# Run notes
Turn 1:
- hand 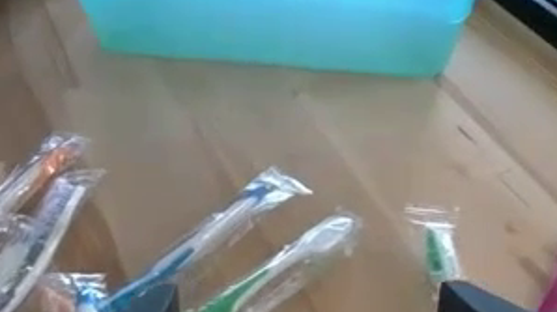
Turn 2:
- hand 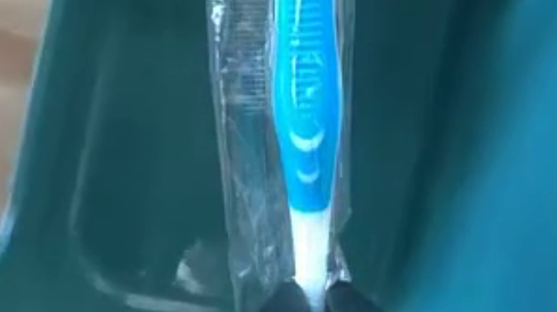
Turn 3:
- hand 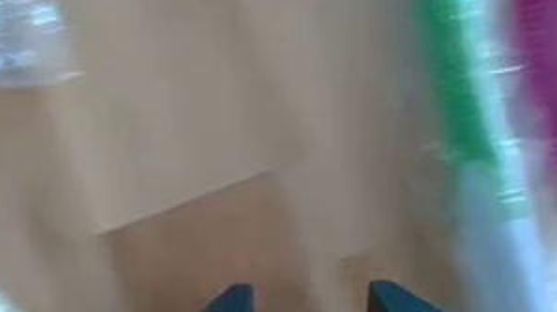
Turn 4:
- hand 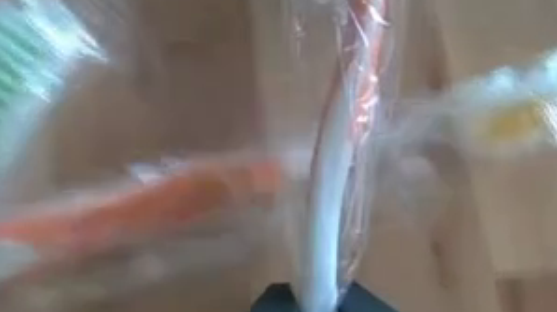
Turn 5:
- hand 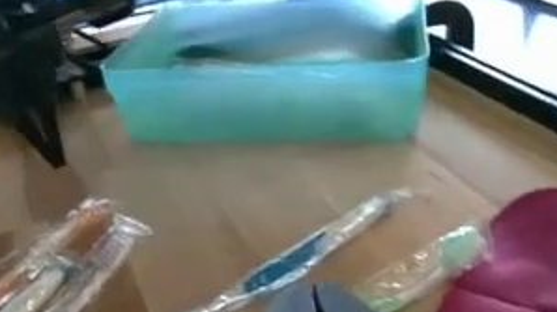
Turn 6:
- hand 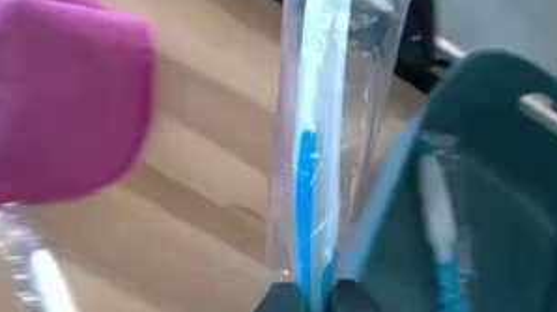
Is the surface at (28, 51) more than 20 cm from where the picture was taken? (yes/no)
yes
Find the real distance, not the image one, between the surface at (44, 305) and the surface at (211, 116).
12.6 cm
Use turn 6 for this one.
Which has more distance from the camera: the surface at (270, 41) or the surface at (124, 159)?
the surface at (270, 41)
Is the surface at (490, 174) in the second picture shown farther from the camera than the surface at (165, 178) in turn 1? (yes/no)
no
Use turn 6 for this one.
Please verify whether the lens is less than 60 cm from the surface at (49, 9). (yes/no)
yes
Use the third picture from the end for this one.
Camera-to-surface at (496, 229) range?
12.9 cm
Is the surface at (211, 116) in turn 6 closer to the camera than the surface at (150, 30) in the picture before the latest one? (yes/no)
yes
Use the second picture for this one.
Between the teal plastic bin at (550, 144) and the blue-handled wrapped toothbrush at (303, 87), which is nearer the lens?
the blue-handled wrapped toothbrush
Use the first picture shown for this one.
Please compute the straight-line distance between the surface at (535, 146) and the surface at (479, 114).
3.8 cm
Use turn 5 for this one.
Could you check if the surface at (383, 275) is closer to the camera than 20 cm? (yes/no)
no
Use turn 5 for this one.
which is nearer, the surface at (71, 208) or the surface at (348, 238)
the surface at (348, 238)
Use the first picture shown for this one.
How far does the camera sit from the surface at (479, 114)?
37.1 cm
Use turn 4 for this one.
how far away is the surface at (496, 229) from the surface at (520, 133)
2.4 cm
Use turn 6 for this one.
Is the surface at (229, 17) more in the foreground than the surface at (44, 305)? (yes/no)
no
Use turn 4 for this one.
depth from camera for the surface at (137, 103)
12.9 cm
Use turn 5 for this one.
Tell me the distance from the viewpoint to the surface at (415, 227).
37.5 cm
